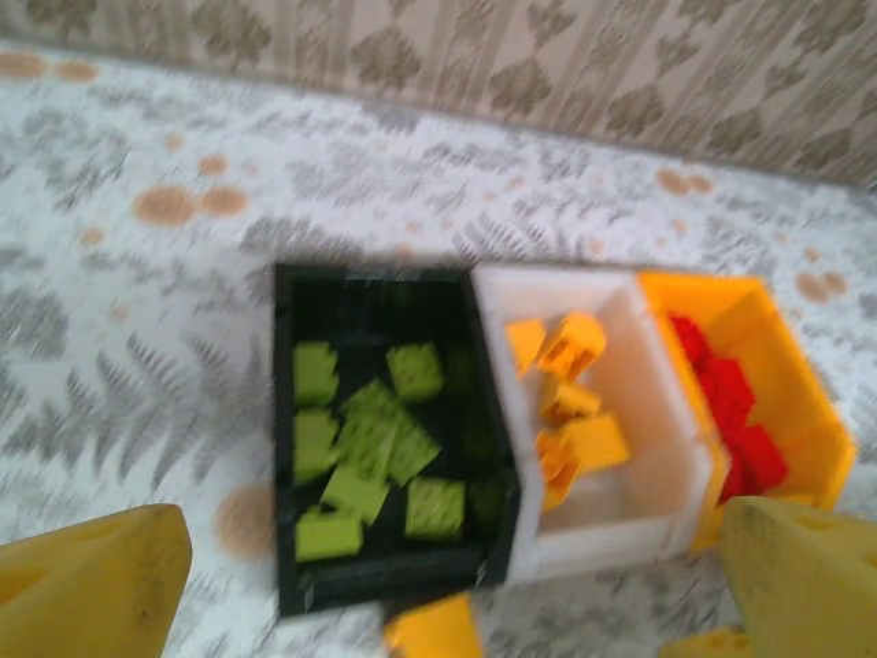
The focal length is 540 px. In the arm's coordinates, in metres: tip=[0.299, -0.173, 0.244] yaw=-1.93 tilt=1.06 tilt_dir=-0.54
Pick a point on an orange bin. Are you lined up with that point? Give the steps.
Orange bin: pixel (809, 398)
Going straight down, the gripper lands at: (322, 626)
Gap right in the picture ≈ 0.309 m
Gap up in the picture ≈ 0.138 m
Picture right, in the arm's axes = (cos(yaw), sin(yaw)) = (cos(-1.93), sin(-1.93)) = (-0.352, -0.936)
Picture up, in the arm's axes = (-sin(yaw), cos(yaw)) = (0.936, -0.352)
Move = gap right × picture right + gap up × picture up = 0.309 × (-0.352, -0.936) + 0.138 × (0.936, -0.352) = (0.020, -0.338) m
Goal = tip + move = (0.299, -0.173) + (0.020, -0.338) = (0.319, -0.511) m
Distance to move = √(0.020² + (-0.338)²) = 0.339 m
Lined up (within 0.02 m)? 0.339 ≥ 0.02, so no
